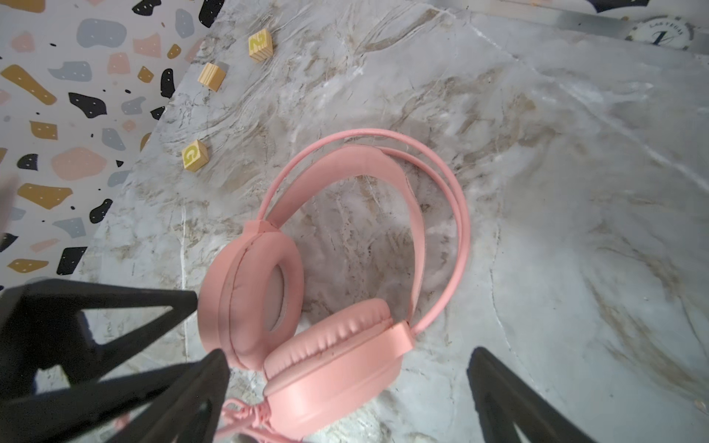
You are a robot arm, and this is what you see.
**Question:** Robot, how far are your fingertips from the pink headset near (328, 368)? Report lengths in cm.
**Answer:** That's about 5.3cm.

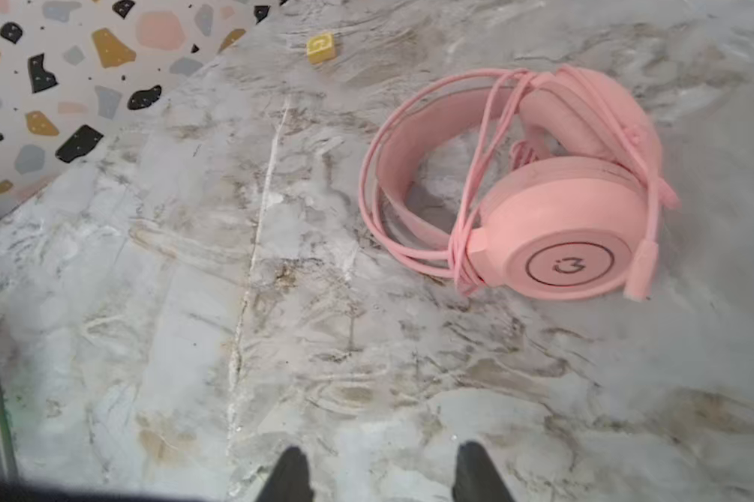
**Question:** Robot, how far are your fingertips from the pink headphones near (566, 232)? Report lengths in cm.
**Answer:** That's about 21.4cm.

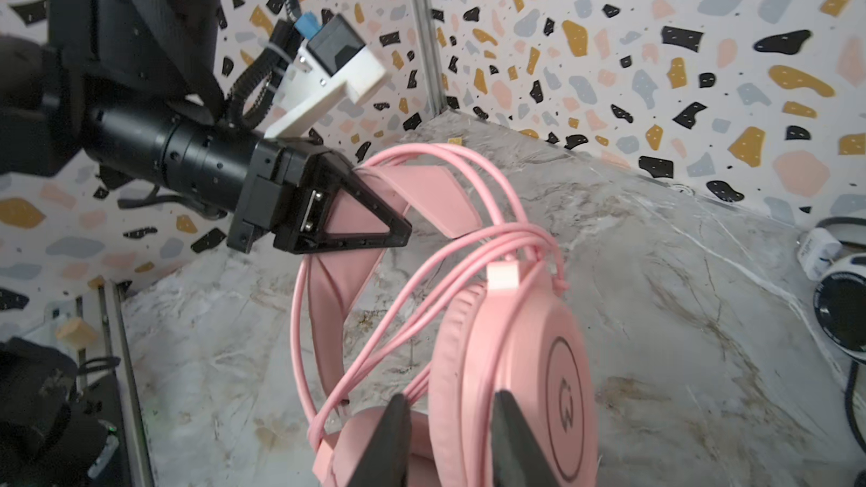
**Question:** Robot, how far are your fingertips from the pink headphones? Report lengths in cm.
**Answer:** That's about 3.5cm.

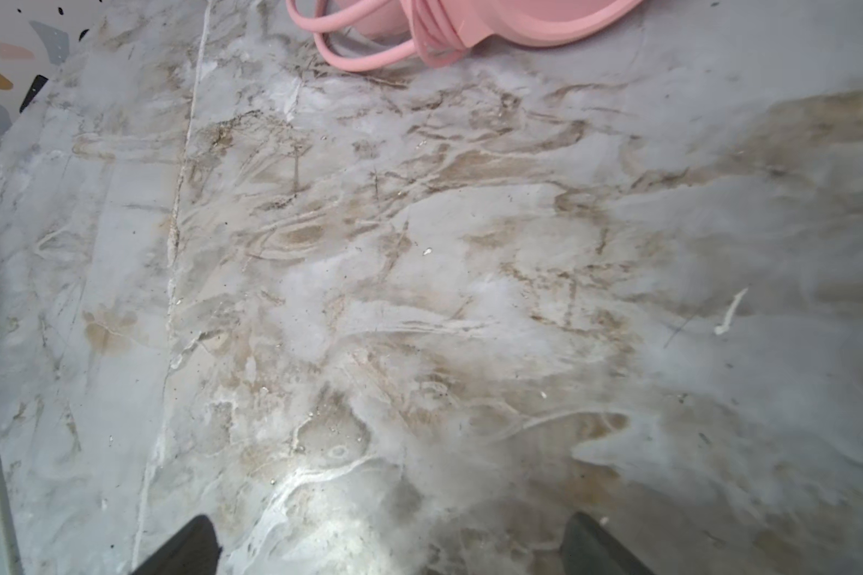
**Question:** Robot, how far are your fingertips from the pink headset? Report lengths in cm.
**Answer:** That's about 19.1cm.

